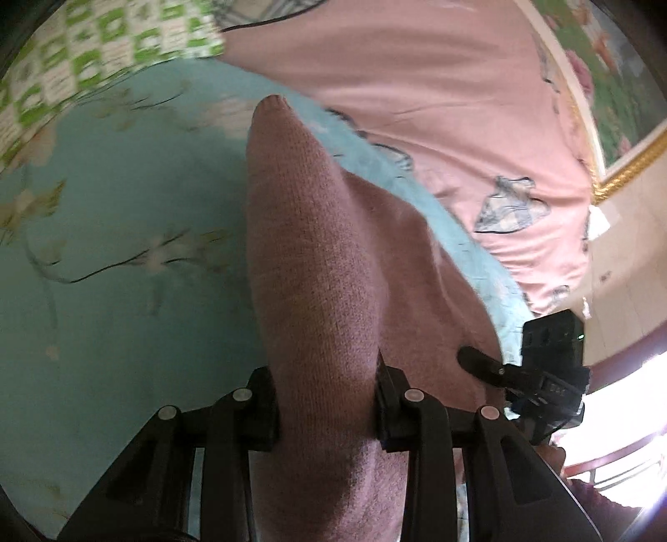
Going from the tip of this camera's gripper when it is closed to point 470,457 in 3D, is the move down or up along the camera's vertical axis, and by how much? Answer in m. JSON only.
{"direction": "down", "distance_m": 0.021}

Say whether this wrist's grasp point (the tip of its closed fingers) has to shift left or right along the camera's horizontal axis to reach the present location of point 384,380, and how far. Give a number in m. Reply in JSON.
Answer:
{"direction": "right", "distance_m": 0.021}

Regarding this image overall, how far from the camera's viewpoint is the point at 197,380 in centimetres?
14.3

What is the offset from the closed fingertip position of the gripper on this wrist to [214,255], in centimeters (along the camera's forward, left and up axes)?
(4.8, 8.6, 5.3)

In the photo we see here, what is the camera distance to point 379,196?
0.636 feet

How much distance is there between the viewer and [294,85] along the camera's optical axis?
0.247 m

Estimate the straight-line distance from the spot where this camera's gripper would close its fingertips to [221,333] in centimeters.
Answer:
8.1

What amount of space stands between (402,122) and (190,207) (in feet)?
0.888

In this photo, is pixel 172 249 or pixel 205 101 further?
pixel 205 101

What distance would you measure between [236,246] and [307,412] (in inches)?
5.77

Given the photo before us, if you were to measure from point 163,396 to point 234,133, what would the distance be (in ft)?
0.747

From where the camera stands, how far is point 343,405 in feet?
0.267

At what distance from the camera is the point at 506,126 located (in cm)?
24.7

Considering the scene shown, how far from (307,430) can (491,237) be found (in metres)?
0.525

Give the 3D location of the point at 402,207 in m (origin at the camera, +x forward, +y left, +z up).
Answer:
(0.199, -0.060, 0.059)

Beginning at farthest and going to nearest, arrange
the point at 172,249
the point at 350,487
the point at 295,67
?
1. the point at 295,67
2. the point at 172,249
3. the point at 350,487

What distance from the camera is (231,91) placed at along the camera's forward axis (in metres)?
0.213

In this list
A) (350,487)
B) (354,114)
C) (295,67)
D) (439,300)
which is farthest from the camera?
(354,114)

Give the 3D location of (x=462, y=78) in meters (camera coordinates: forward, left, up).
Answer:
(0.204, -0.159, 0.240)

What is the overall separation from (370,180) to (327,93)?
12.5 cm

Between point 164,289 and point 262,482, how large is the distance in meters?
0.137

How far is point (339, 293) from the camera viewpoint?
0.314 feet

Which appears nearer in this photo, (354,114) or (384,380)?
(384,380)

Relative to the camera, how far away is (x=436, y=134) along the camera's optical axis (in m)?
0.285

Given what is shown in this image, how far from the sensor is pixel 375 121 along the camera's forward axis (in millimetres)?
284

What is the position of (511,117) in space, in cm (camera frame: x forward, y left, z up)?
(23.2, -24.9, 22.2)
